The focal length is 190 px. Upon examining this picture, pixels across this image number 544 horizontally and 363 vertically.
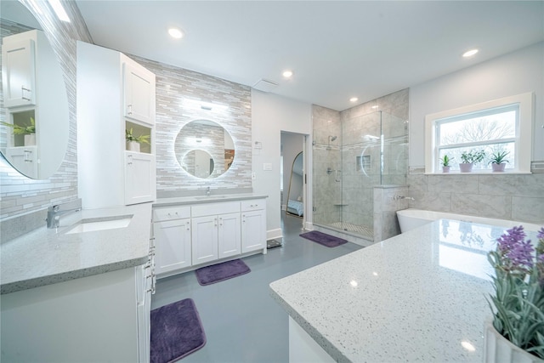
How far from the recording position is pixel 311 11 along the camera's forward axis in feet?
5.73

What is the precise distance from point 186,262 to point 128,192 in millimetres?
1023

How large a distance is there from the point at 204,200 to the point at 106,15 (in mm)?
2058

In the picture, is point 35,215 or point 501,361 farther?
point 35,215

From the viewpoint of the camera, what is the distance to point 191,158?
278 cm

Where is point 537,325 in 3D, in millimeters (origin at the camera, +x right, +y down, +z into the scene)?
(427, 231, 300)

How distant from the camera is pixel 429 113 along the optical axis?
3020 mm

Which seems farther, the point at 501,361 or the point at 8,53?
the point at 8,53

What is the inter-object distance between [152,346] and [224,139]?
251 centimetres

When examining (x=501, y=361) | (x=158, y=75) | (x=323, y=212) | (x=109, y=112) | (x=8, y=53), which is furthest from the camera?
(x=323, y=212)

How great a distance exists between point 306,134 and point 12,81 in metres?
3.71

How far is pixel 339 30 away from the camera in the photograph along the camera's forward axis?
1.98 meters

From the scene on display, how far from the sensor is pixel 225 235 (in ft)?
8.25

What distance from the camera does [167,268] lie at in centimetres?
213

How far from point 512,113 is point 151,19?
4.38 metres

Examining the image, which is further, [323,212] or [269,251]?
[323,212]

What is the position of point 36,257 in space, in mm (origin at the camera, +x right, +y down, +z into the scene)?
(-964, 310, 764)

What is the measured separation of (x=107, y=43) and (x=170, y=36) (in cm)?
80

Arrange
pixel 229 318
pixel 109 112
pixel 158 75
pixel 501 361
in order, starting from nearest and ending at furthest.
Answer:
pixel 501 361, pixel 229 318, pixel 109 112, pixel 158 75

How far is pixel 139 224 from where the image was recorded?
1.26 meters

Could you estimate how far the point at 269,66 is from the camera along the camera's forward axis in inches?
103

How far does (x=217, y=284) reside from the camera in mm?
2070

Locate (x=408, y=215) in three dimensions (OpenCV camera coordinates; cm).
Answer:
(209, 52, 286)
